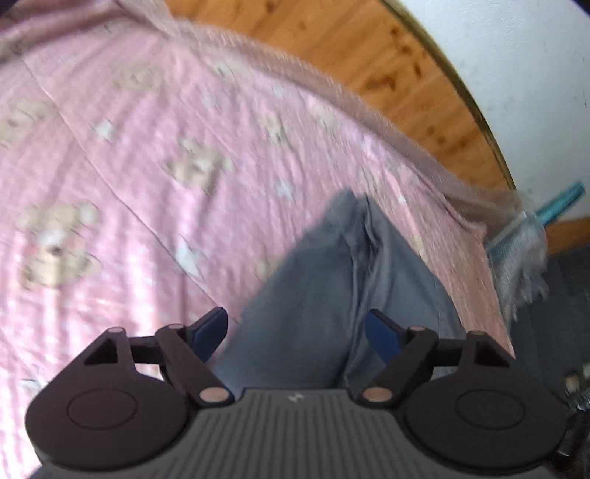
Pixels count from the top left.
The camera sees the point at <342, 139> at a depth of 0.394 m.
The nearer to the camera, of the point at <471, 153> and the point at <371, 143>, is the point at <371, 143>.
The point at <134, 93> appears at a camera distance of 0.182 m.
